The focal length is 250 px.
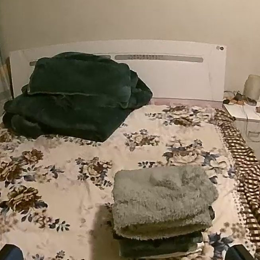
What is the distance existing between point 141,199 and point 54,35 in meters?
1.703

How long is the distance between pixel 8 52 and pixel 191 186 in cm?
199.4

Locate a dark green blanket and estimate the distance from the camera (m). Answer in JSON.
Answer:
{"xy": [77, 99], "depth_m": 1.483}

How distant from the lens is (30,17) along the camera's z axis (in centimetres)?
179.2

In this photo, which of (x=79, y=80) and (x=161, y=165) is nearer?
(x=161, y=165)

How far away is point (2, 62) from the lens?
1.908 meters

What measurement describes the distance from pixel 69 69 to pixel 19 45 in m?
0.712

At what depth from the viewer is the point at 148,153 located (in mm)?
1268

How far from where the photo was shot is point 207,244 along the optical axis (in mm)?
770

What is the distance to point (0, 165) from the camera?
1.172m

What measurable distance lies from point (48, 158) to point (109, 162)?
0.327 meters

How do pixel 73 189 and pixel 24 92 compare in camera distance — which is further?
pixel 24 92

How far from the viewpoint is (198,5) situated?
1.695m

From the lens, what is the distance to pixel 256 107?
188.7 cm

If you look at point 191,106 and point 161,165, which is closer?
point 161,165

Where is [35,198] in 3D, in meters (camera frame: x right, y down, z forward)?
(-0.413, 0.288, 0.974)

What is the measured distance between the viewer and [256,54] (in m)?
1.823

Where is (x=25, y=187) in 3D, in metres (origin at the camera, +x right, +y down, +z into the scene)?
(-0.484, 0.255, 1.031)
